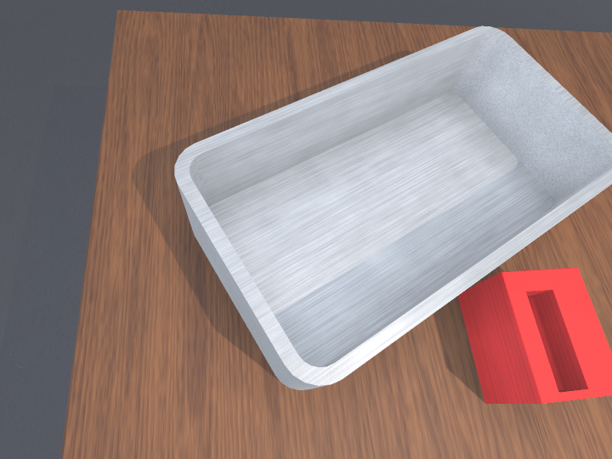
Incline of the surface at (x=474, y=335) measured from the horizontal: 90 deg
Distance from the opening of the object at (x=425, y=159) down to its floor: 0.073 m
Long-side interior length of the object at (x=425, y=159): 0.292 m
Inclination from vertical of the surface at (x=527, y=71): 0 deg
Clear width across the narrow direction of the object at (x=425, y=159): 0.152 m
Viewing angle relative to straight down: 25 deg
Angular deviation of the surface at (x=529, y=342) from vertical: 89 deg
